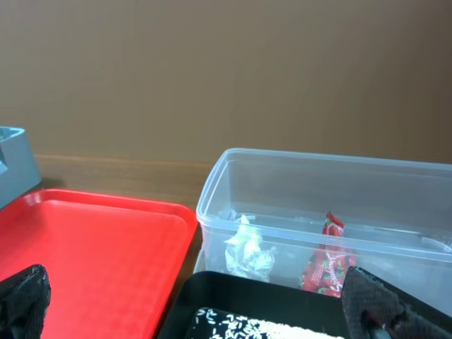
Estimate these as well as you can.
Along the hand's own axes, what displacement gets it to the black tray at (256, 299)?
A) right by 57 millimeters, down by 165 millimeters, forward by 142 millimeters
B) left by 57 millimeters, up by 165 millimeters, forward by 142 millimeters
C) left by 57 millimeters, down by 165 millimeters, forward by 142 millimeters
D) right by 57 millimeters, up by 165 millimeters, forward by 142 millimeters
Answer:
A
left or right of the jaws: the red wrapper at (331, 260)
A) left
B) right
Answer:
B
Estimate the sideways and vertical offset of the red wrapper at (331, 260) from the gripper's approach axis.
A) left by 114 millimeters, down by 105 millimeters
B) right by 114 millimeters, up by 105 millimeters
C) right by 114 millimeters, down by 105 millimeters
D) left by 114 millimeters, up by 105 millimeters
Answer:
C
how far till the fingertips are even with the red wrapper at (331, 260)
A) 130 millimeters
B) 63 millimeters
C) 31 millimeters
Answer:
A
